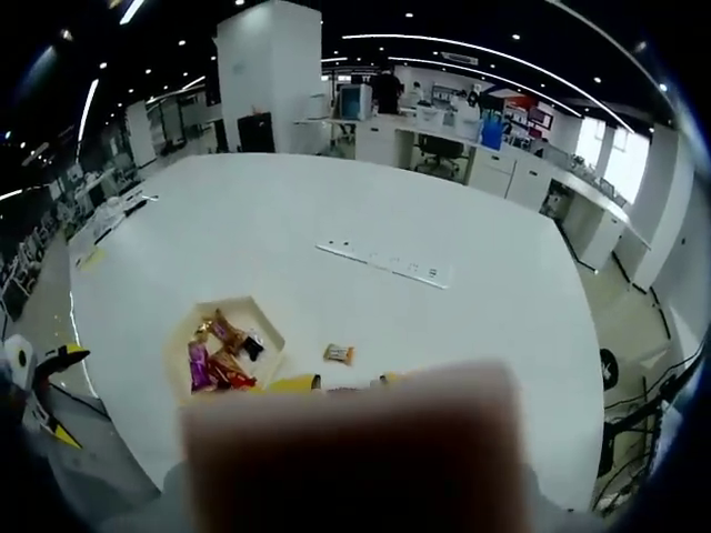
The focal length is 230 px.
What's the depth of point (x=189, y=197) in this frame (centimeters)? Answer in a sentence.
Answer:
The z-distance from the camera to point (x=189, y=197) is 74.5 cm.
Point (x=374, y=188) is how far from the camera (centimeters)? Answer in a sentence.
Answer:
From the viewpoint of this photo, point (x=374, y=188) is 74.8 cm away.
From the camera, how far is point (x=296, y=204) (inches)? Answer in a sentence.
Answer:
In this image, the depth of point (x=296, y=204) is roughly 25.8 in.
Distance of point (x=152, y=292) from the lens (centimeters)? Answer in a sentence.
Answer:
Along the camera's viewing axis, point (x=152, y=292) is 39.0 cm out.
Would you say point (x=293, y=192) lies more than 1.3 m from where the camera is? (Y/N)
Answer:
N
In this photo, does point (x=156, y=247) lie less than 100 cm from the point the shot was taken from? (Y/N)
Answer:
Y
